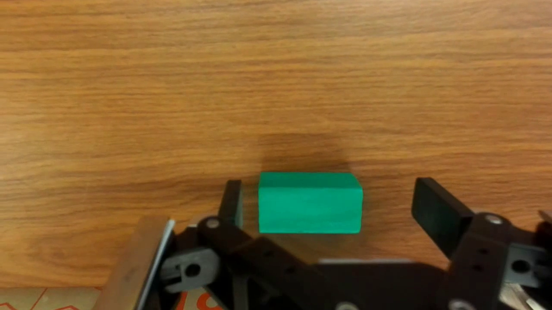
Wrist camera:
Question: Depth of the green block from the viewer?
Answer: 18.5 cm

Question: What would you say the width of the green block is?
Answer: 3.9 cm

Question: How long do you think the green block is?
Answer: 6.0 cm

